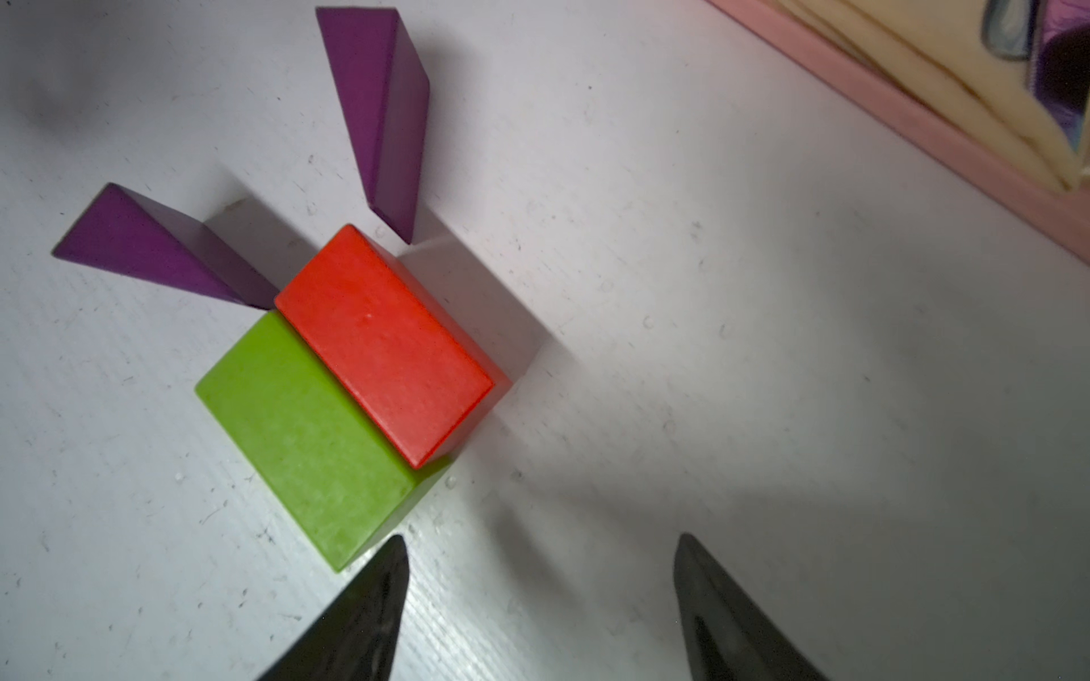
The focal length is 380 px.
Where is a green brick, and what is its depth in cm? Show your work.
Pixel: (346, 486)
Edges: (226, 354), (397, 521)
Apparent size = sqrt((397 - 226)**2 + (521 - 354)**2) = 239 px
Actual size ~ 6.2 cm
Depth = focal length * actual size / apparent size = 380 * 6.2 / 239 = 9.9 cm
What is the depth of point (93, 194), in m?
0.14
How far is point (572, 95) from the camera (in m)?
0.14
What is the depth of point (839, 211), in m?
0.13
